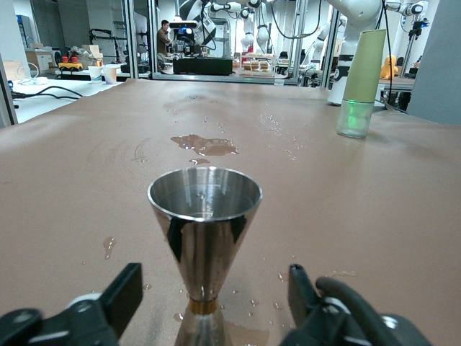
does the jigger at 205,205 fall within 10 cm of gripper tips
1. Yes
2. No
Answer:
1
